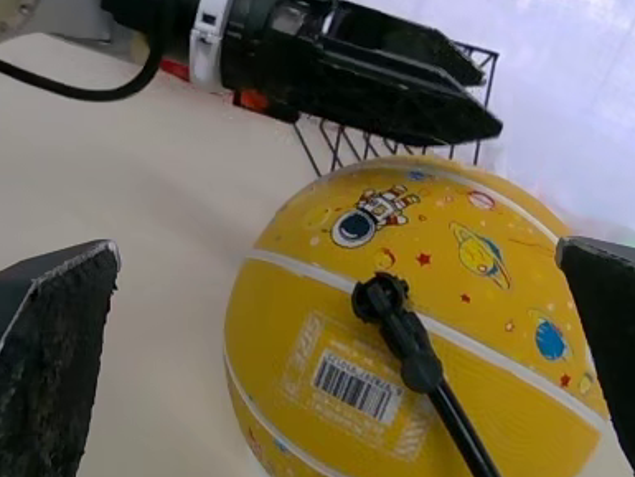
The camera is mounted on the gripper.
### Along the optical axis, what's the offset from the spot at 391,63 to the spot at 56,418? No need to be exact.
Around -16 centimeters, I think.

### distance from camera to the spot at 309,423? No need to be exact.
Its depth is about 26 centimeters.

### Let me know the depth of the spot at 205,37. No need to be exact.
Roughly 24 centimeters from the viewpoint.

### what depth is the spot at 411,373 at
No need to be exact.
Around 22 centimeters.

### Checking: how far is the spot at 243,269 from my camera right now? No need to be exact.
It's 30 centimeters away.

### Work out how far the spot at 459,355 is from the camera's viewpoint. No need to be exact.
The spot at 459,355 sits about 24 centimeters away.

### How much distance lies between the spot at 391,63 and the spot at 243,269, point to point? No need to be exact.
~12 centimeters

